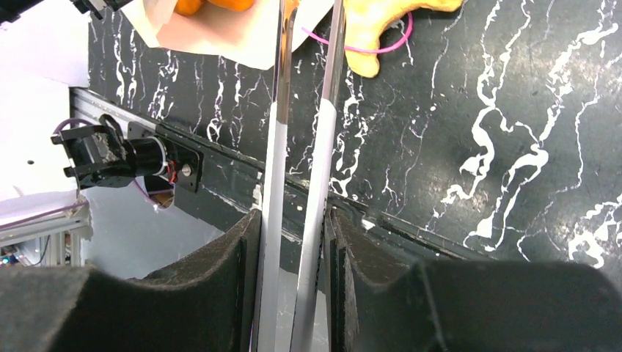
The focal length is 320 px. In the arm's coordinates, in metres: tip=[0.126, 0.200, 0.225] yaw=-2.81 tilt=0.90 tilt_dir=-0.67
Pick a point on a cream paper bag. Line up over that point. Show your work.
Cream paper bag: pixel (227, 33)
Where the gripper would land: (293, 215)
Error right in the picture ~ -0.206 m
Error up in the picture ~ 0.150 m
Picture right, in the arm's axes = (cos(yaw), sin(yaw)) = (cos(-2.81), sin(-2.81)) = (-0.946, -0.326)
Picture up, in the arm's axes = (-sin(yaw), cos(yaw)) = (0.326, -0.946)
Move = error right * picture right + error up * picture up = -0.206 * (-0.946, -0.326) + 0.150 * (0.326, -0.946) = (0.244, -0.075) m
Goal = tip + move = (0.126, 0.200) + (0.244, -0.075) = (0.370, 0.125) m
Length of the move = sqrt(0.244**2 + (-0.075)**2) = 0.255 m
Lined up before the move (within 0.02 m)? 0.255 >= 0.02, so no
